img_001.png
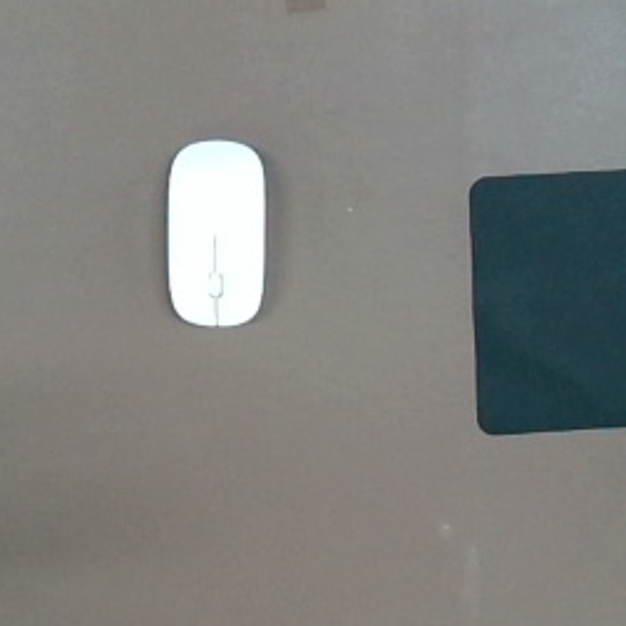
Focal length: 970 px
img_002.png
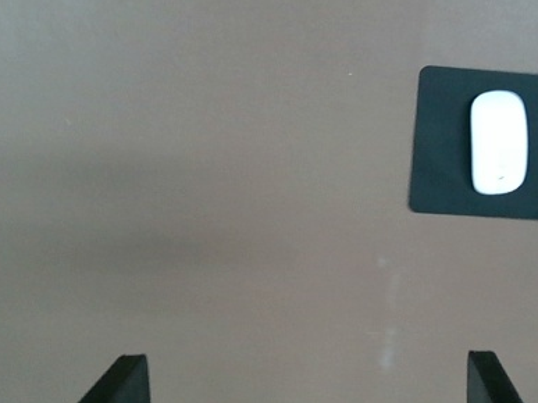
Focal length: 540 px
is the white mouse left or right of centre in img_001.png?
left
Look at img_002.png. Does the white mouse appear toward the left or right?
right
